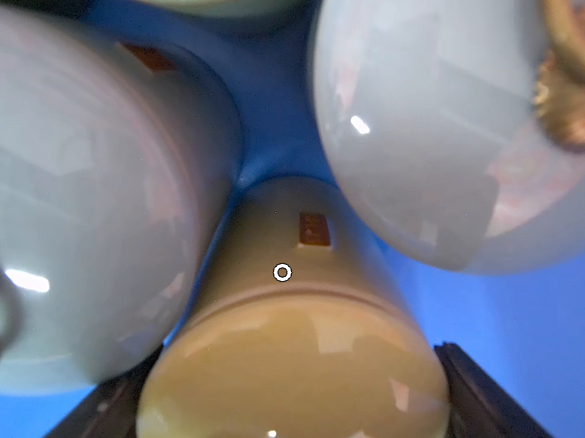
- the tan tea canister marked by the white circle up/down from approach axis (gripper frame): up: 3.5 centimeters
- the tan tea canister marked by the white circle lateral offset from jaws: left: 0.6 centimeters
